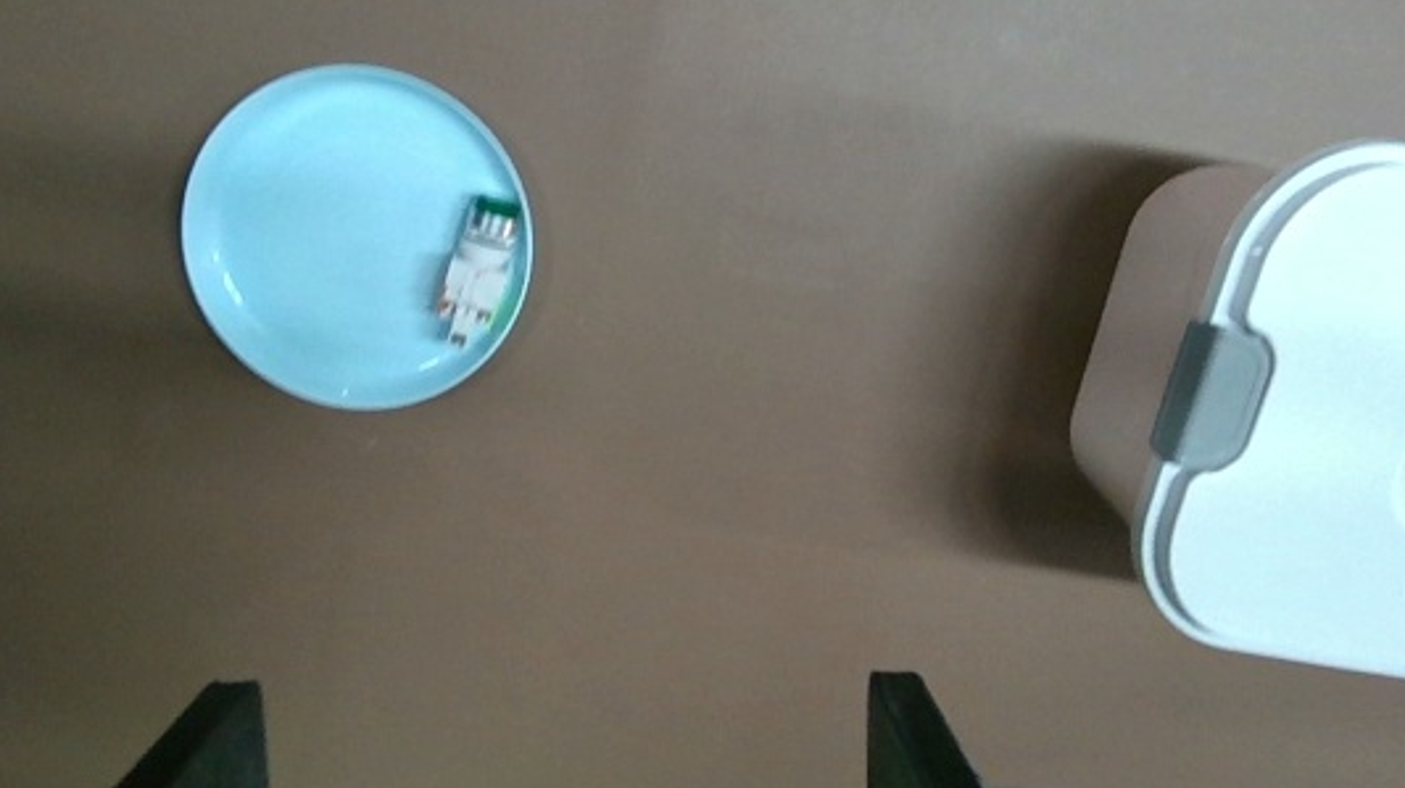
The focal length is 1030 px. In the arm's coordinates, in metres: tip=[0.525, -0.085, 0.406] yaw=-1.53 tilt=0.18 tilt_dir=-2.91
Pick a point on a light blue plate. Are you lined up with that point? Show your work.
Light blue plate: pixel (338, 183)
Spot straight below the gripper: (590, 231)
Offset right in the picture ≈ -0.135 m
Offset up in the picture ≈ 0.030 m
Picture right, in the arm's axes = (cos(yaw), sin(yaw)) = (cos(-1.53), sin(-1.53)) = (0.041, -0.999)
Picture up, in the arm's axes = (-sin(yaw), cos(yaw)) = (0.999, 0.041)
Move = offset right · picture right + offset up · picture up = -0.135 · (0.041, -0.999) + 0.030 · (0.999, 0.041) = (0.024, 0.136) m
New position = tip + move = (0.525, -0.085) + (0.024, 0.136) = (0.549, 0.051) m
Length of the move = √(0.024² + 0.136²) = 0.138 m
Lined up (within 0.02 m)? 0.138 ≥ 0.02, so no
